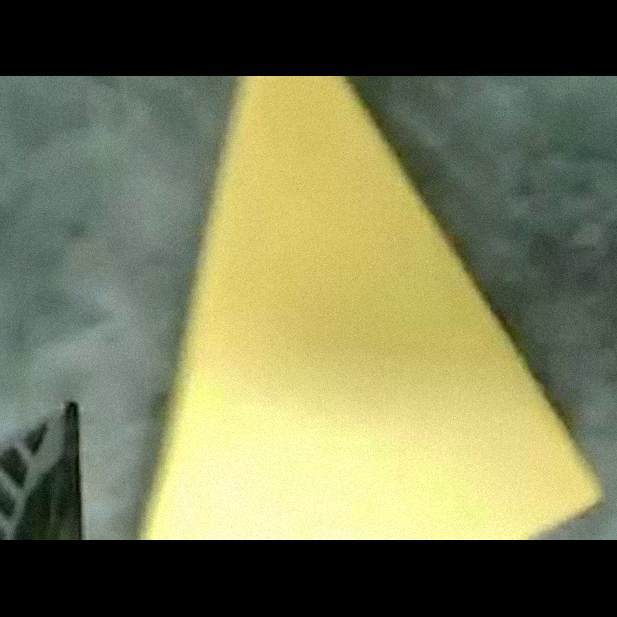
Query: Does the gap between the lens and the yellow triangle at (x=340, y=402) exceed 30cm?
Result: No
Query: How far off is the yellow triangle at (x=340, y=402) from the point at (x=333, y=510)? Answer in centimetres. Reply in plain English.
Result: ~1.5cm
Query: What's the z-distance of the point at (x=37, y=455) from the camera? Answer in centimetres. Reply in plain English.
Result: It's roughly 10.9cm from the lens.
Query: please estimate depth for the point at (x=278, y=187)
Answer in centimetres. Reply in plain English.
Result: It's about 12.2cm away.
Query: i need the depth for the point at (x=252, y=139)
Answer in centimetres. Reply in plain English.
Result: That's 12.0cm.
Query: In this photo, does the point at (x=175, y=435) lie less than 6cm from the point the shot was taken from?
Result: No
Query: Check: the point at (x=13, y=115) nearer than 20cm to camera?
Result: Yes
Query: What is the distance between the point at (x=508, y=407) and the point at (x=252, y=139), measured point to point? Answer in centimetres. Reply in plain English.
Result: Just about 4.5cm.
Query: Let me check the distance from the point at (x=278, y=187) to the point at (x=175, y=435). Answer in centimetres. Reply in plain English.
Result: It comes to 3.3cm.
